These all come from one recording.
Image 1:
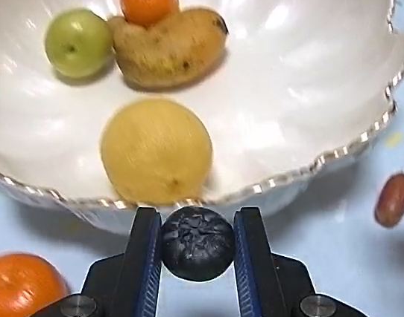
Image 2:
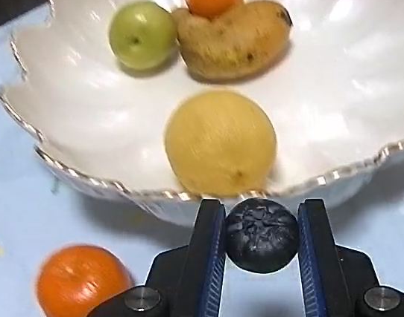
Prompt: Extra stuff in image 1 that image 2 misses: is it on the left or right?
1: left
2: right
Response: 2

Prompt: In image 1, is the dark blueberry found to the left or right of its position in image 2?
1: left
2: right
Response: 1

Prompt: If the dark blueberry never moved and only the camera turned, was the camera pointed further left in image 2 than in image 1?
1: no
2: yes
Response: 2

